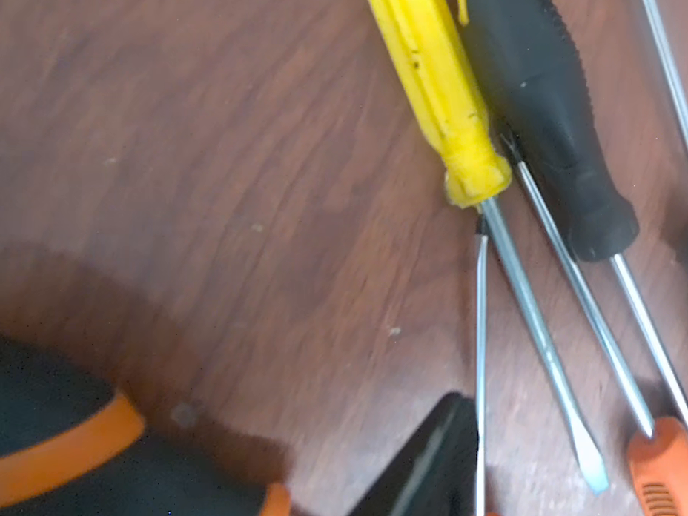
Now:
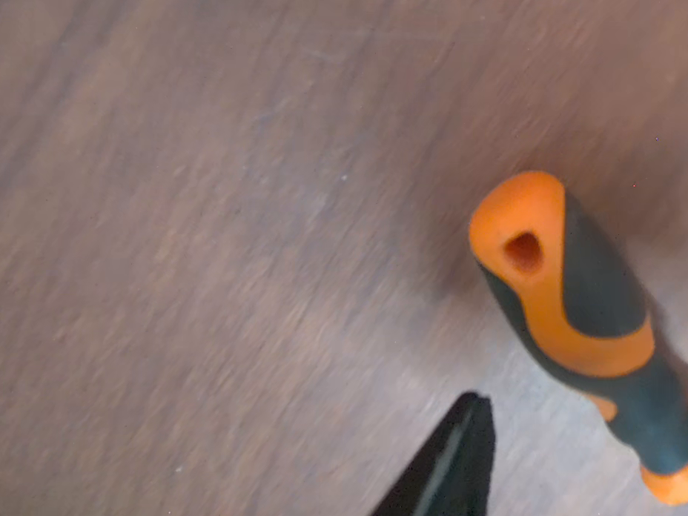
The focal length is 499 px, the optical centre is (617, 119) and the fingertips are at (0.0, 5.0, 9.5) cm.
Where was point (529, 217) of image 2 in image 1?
out of view
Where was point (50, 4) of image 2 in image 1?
out of view
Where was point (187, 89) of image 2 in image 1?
out of view
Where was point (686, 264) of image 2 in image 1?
[209, 337]
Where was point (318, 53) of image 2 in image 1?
out of view
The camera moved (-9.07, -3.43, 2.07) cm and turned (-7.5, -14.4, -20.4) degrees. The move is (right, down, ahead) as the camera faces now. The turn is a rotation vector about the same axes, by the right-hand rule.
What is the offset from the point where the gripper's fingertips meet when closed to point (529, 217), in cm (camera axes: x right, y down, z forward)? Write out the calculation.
Same point in image 1: out of view, so can't triangulate
Estimated depth ≈ 9.2 cm
Right of the camera = (x - centre x) × depth / focal length = (529 - 617) × 9.2 / 499 = -1.6 cm
Down from the camera = (y - centre y) × depth / focal length = (217 - 119) × 9.2 / 499 = 1.8 cm
Offset = (right, down, depth) - fingertips = (-1.6, 1.8, 9.2) - (0.0, 5.0, 9.5) = (-1.6, -3.2, -0.3) cm
If I closed now, would that point be between the fingertips? no
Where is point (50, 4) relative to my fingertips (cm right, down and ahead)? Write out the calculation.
Same point in image 1: out of view, so can't triangulate
Estimated depth ≈ 9.7 cm
Right of the camera = (x - centre x) × depth / focal length = (50 - 617) × 9.7 / 499 = -11.0 cm
Down from the camera = (y - centre y) × depth / focal length = (4 - 119) × 9.7 / 499 = -2.2 cm
Offset = (right, down, depth) - fingertips = (-11.0, -2.2, 9.7) - (0.0, 5.0, 9.5) = (-11.0, -7.2, 0.2) cm
If I closed now, would that point be between the fingertips? no
